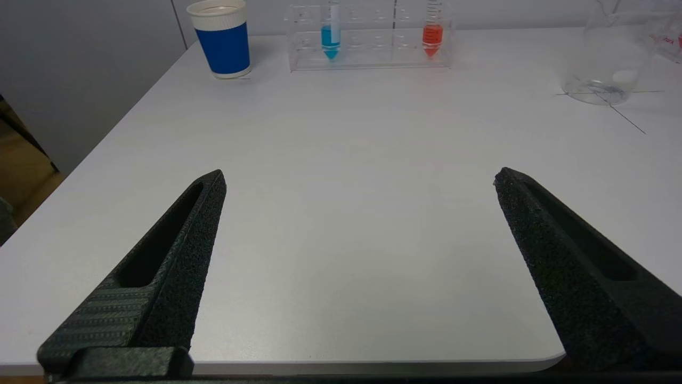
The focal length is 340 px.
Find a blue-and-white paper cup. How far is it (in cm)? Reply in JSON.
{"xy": [228, 40], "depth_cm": 46.3}
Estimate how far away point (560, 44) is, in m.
0.57
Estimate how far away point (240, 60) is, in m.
0.49
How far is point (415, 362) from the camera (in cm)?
20.1
